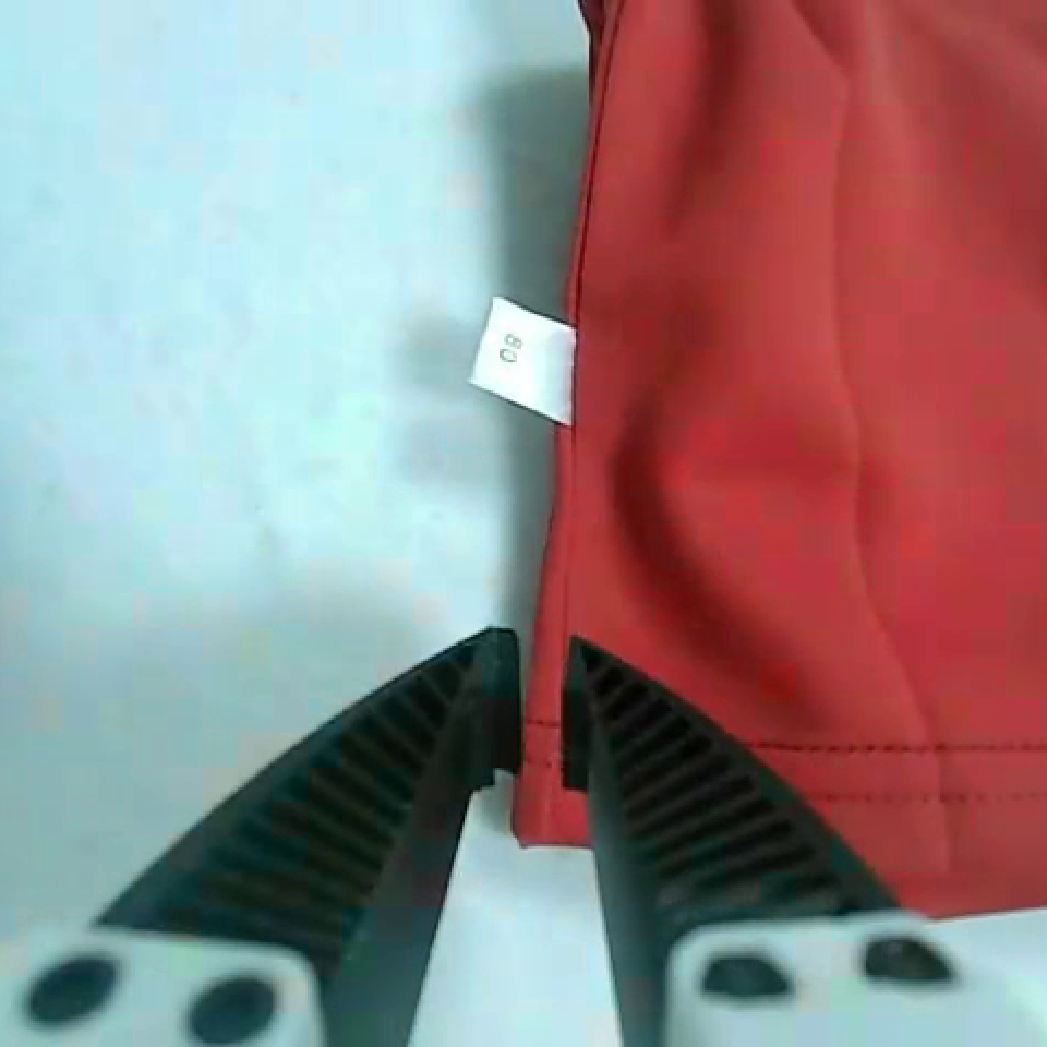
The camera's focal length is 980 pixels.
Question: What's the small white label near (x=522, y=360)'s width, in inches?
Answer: Roughly 0.6 inches.

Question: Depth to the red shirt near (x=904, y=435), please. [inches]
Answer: Depth: 6.3 inches.

